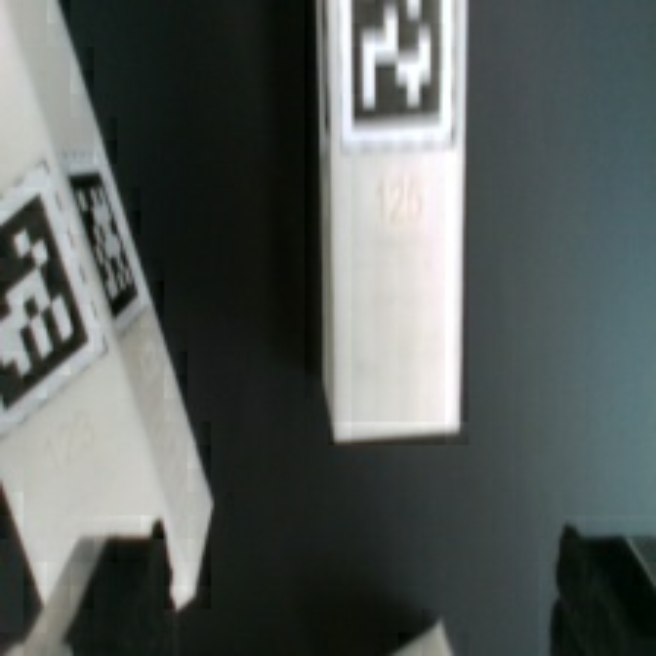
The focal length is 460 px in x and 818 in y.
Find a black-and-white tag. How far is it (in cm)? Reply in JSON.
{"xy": [396, 65], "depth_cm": 9.8}
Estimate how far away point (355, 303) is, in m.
0.104
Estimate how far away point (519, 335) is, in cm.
14.3
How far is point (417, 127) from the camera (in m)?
0.100
